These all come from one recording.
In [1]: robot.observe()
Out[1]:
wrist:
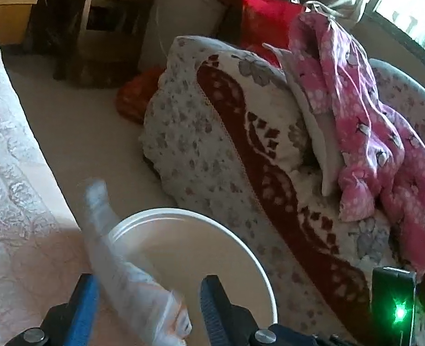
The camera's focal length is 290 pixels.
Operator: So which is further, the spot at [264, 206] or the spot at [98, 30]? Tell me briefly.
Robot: My answer is the spot at [98, 30].
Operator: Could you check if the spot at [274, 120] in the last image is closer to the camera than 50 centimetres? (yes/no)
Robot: no
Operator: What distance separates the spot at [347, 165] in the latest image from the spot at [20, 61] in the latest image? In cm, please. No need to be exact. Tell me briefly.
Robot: That's roughly 156 centimetres.
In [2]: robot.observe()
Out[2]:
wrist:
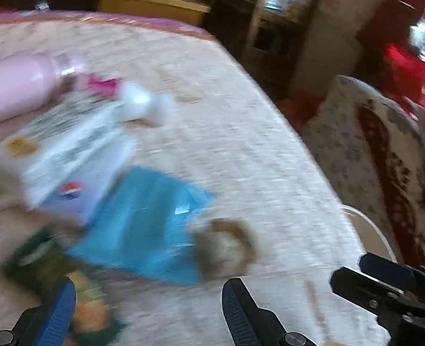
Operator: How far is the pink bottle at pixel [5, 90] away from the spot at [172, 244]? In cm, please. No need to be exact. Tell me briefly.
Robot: Approximately 22 centimetres.
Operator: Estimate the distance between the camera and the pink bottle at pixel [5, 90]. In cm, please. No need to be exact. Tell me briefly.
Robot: Somewhere near 22 centimetres.
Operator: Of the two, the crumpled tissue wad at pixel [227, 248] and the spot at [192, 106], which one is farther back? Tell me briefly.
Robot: It would be the spot at [192, 106].
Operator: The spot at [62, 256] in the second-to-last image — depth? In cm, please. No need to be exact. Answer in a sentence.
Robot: The camera is 19 centimetres from the spot at [62, 256] in the second-to-last image.
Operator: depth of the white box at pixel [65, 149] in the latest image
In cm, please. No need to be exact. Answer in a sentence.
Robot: The camera is 19 centimetres from the white box at pixel [65, 149] in the latest image.
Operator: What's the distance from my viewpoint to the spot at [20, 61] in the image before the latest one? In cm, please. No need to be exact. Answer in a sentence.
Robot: The spot at [20, 61] in the image before the latest one sits about 122 centimetres away.
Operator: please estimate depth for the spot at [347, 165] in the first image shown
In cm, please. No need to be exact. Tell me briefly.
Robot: Estimated at 59 centimetres.
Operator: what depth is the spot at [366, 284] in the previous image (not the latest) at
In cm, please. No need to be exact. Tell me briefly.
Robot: Somewhere near 52 centimetres.
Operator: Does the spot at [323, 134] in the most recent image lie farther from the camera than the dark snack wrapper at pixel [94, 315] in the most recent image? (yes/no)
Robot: yes
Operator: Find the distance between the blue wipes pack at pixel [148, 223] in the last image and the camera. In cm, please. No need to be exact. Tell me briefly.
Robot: Its depth is about 20 centimetres.
